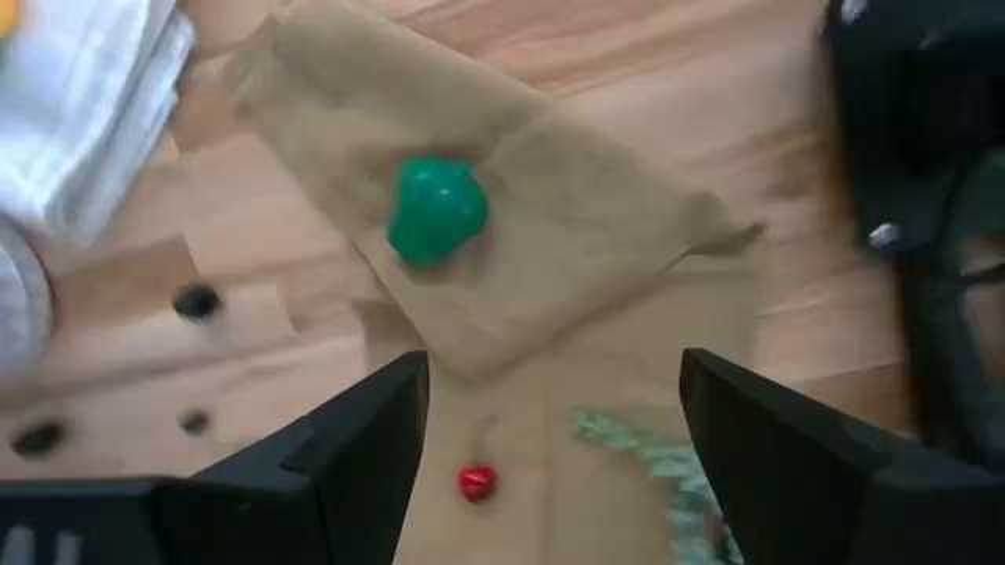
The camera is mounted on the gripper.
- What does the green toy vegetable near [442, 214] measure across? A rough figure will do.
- 45 millimetres
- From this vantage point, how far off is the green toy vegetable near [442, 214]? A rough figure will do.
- 249 millimetres
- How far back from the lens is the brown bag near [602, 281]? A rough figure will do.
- 276 millimetres
